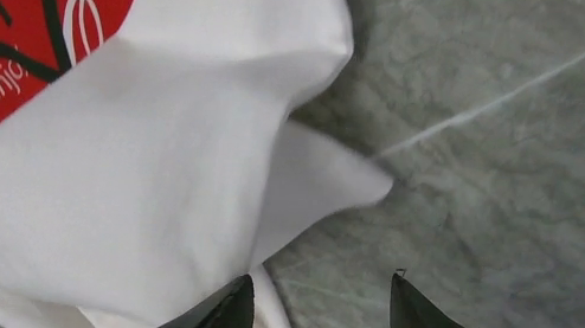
the dark strip @ (x=4, y=14) approach depth from the gripper tips (mm):
133
the dark strip @ (x=4, y=14) offset left or right of the jaws (mm):
151 to the left
